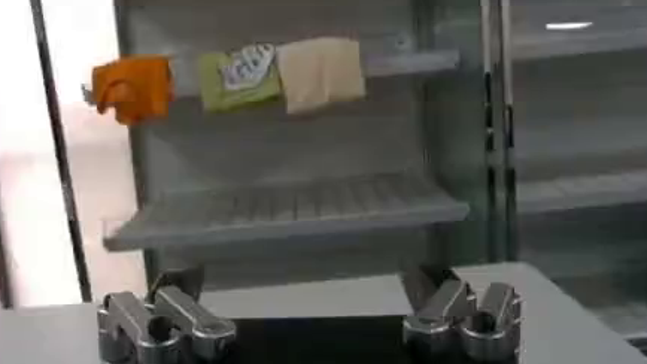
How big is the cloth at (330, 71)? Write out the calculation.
True size ≈ 18.4 cm
Opposite edges: (282, 80), (360, 67)
Size in pixels = √((360 − 282)² + (80 − 67)²) = 79 px
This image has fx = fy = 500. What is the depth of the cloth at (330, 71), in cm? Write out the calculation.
Distance = focal length × true size ÷ size in pixels = 500 × 18.4 ÷ 79 = 116.5 cm
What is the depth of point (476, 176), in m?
1.157
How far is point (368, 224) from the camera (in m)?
1.197
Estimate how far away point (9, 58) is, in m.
1.788
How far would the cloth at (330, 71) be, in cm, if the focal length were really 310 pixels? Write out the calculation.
Distance = focal length × true size ÷ size in pixels = 310 × 18.4 ÷ 79 = 72.2 cm
